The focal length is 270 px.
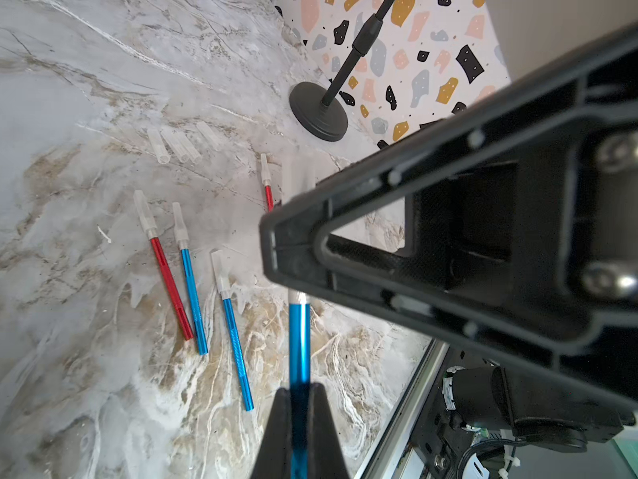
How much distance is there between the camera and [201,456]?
19.7cm

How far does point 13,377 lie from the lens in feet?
0.512

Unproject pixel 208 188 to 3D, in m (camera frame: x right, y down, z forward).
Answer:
(-0.128, -0.054, 0.301)

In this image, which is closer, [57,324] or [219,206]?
[57,324]

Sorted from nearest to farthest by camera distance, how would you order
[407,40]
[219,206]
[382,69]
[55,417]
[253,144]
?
1. [55,417]
2. [219,206]
3. [253,144]
4. [407,40]
5. [382,69]

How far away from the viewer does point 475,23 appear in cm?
48.4

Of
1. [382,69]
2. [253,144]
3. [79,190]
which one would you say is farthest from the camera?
[382,69]

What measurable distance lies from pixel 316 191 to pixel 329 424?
6.0 centimetres

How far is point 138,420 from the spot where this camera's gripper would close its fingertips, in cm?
17.1

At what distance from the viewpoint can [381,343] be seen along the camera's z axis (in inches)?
13.71

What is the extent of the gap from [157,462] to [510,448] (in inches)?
17.35

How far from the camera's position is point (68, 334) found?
0.592ft

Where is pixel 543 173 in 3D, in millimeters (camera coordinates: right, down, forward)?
(46, -13, 61)

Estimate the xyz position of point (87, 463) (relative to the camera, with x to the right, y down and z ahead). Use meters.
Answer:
(-0.154, 0.140, 0.160)

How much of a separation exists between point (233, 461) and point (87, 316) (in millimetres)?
159

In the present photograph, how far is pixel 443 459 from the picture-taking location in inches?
12.39

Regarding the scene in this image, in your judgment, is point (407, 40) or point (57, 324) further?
point (407, 40)

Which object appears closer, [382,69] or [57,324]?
[57,324]

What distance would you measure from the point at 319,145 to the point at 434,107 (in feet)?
0.861

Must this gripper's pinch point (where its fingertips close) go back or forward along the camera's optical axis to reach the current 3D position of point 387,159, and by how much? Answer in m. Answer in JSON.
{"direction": "back", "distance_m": 0.031}

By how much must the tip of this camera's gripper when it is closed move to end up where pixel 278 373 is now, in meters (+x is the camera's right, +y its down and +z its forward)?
(-0.031, 0.070, 0.164)

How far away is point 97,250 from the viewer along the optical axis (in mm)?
213

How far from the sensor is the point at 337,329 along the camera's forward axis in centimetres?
31.9

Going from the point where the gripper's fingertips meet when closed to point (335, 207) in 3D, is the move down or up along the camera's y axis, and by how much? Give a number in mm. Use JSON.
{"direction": "up", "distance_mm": 61}

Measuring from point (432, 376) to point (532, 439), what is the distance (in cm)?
10.3

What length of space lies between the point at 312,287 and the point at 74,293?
0.751ft

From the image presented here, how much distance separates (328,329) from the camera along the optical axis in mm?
312
